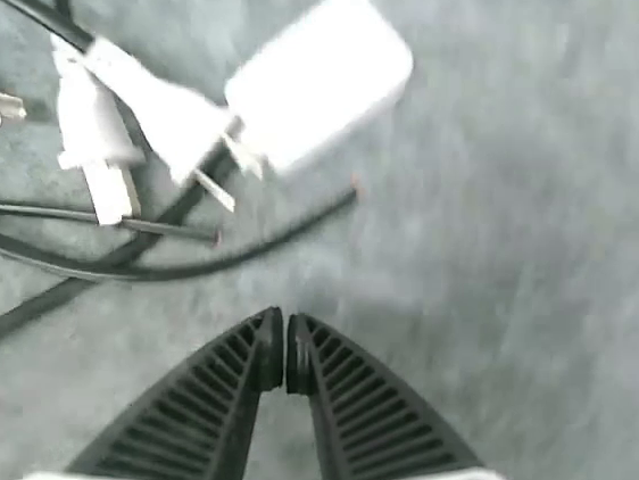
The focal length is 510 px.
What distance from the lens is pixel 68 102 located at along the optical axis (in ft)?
0.44

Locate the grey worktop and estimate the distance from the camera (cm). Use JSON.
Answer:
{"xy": [541, 255], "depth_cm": 16.4}

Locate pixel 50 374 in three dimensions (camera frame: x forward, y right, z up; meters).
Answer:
(0.139, -0.073, -0.036)

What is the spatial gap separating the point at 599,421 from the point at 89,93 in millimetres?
174

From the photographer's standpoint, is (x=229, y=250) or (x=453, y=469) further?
(x=229, y=250)

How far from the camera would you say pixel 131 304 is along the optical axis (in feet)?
0.47

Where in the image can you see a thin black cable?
(179, 270)

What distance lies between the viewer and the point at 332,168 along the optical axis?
0.16 meters

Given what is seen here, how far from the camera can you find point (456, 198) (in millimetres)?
164

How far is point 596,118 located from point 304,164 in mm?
100

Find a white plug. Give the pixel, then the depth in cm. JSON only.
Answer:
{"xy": [156, 110], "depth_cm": 13.7}

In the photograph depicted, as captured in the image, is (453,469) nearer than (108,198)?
Yes

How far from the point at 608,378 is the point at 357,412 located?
0.344 ft

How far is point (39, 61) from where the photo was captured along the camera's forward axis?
0.15m

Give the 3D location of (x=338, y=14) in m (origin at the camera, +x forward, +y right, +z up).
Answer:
(0.150, 0.005, 0.065)

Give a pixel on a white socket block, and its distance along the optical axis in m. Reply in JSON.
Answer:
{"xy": [320, 77], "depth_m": 0.146}

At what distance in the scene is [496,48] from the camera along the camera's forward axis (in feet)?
0.57

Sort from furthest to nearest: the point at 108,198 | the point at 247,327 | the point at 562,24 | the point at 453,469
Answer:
the point at 562,24, the point at 108,198, the point at 247,327, the point at 453,469

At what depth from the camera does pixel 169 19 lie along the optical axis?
161 mm

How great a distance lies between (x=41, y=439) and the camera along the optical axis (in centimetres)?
13.6

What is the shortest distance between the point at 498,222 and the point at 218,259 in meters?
0.09
